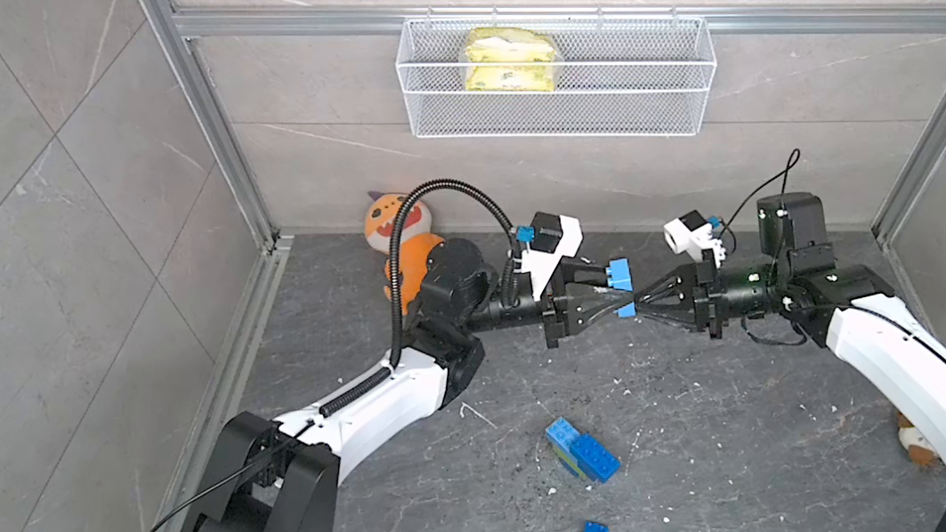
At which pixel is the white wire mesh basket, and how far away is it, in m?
(494, 78), 0.883 m
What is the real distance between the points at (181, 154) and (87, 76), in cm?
20.3
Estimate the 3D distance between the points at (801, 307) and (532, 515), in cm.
47.4
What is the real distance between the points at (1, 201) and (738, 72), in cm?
96.6
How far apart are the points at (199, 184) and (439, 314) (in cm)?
63.9
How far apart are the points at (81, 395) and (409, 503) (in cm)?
42.9
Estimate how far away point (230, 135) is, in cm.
108.6
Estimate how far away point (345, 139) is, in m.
1.113
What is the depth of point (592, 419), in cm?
98.5
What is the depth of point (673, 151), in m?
1.130
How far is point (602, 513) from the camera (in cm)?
88.9
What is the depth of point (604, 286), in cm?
70.4
